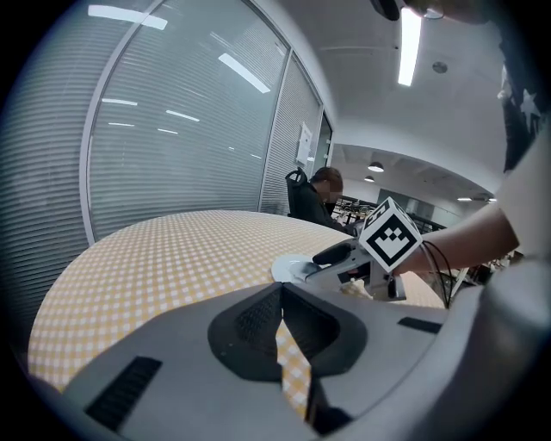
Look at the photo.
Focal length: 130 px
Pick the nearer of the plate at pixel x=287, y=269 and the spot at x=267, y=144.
plate at pixel x=287, y=269
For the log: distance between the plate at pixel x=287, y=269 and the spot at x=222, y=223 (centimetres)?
34
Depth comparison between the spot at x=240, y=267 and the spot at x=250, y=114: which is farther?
spot at x=250, y=114
